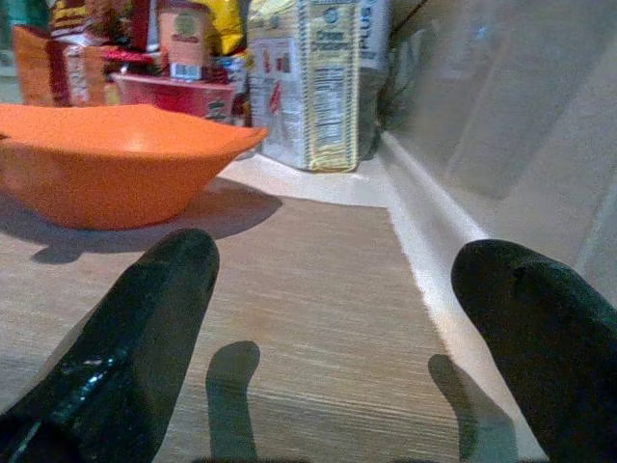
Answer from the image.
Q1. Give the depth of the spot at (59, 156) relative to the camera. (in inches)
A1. That's 6.5 inches.

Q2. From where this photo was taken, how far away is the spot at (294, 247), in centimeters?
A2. 24.2 centimeters from the camera.

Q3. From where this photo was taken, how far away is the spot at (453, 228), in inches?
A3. Its depth is about 9.0 inches.

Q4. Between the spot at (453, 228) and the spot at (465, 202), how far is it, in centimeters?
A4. Estimated: 2.3 centimeters.

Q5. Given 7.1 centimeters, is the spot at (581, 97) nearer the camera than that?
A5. Nope.

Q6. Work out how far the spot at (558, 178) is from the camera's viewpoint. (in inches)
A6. It's roughly 5.8 inches from the lens.

